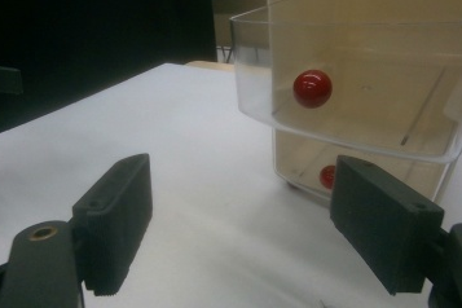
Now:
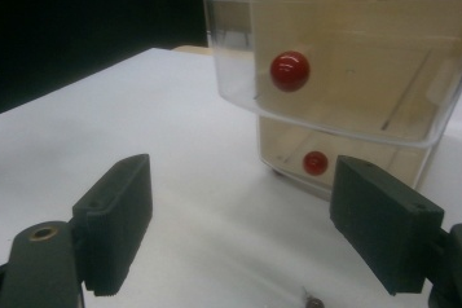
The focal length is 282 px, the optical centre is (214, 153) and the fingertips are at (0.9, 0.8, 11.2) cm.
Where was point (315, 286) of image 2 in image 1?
[332, 300]
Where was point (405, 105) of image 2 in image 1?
[423, 121]
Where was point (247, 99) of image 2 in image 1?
[266, 113]
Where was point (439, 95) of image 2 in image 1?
[457, 111]
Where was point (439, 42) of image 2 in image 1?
[453, 59]
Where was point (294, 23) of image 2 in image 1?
[313, 43]
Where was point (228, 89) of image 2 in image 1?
[247, 105]
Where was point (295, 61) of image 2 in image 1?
[318, 79]
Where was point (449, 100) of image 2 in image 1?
out of view
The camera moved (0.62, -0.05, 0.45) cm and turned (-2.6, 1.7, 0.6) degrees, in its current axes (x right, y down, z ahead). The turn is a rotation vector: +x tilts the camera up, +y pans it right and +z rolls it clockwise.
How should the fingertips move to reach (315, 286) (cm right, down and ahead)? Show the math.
In image 1: (332, 300)
Lens distortion: small
Without the rotation = (332, 300) rotated by (2.6, -1.7, -0.6) degrees = (321, 281)
Disparity in x = 321 − 315 = 6 px, too small to triangulate
Depth by eye ≈ 18.6 cm
Right of the camera = (x − centre x) × depth / focal length = (315 − 214) × 18.6 / 282 = 6.7 cm
Down from the camera = (y − centre y) × depth / focal length = (286 − 153) × 18.6 / 282 = 8.8 cm
Offset = (right, down, depth) − fingertips = (6.7, 8.8, 18.6) − (0.9, 0.8, 11.2) = (5.8, 8.0, 7.4) cm
Is that point where the fingertips would close? no
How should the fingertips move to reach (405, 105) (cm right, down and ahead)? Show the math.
In image 1: (423, 121)
Lens distortion: small
Without the rotation = (423, 121) rotated by (2.6, -1.7, -0.6) degrees = (411, 107)
Disparity in x = 411 − 405 = 6 px, too small to triangulate
Depth by eye ≈ 11.3 cm
Right of the camera = (x − centre x) × depth / focal length = (405 − 214) × 11.3 / 282 = 7.7 cm
Down from the camera = (y − centre y) × depth / focal length = (105 − 153) × 11.3 / 282 = -1.9 cm
Offset = (right, down, depth) − fingertips = (7.7, -1.9, 11.3) − (0.9, 0.8, 11.2) = (6.8, -2.7, 0.1) cm
Is that point where the fingertips would close? no
